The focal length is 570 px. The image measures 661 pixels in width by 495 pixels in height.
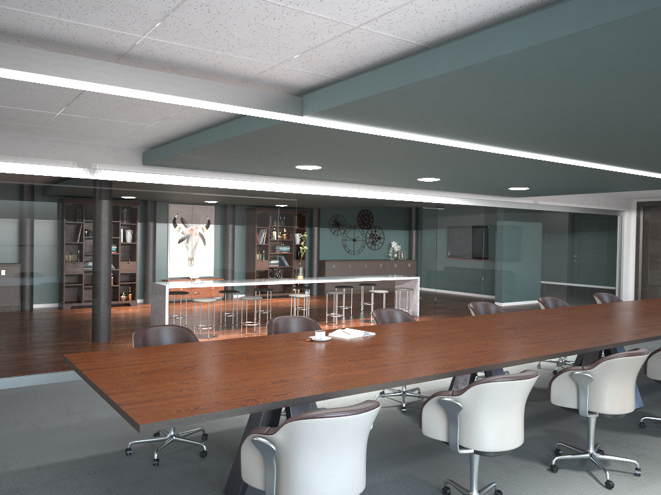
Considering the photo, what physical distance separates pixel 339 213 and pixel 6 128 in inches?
396

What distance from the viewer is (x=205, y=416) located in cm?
212

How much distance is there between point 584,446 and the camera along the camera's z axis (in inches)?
151

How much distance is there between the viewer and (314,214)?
13.6 metres

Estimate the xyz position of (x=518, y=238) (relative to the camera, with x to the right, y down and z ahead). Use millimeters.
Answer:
(2957, -148, 9027)

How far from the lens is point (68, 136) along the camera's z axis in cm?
488

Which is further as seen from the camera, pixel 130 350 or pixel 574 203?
pixel 574 203

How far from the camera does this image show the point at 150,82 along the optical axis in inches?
105

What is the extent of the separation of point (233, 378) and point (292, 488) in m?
0.72

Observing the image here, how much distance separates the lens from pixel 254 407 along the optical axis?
223 cm

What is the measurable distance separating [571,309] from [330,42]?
419 cm

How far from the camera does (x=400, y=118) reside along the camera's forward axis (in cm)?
316

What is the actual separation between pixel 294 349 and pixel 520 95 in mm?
1846

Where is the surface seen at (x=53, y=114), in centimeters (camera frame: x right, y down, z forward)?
(-193, -93, 399)

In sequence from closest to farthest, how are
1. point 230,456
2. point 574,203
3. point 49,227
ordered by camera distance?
point 230,456 → point 49,227 → point 574,203

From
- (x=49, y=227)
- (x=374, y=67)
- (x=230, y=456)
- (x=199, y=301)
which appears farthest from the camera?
(x=199, y=301)

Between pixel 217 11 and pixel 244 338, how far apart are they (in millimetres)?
2147

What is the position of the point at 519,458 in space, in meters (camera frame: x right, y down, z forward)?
(1.19, 1.33, 3.59)

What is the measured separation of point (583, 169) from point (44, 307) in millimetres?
5064

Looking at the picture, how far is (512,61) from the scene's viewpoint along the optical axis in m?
2.12

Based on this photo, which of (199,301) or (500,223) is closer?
(199,301)

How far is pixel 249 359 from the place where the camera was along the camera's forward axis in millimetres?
3047

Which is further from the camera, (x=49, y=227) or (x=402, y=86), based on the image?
(x=49, y=227)
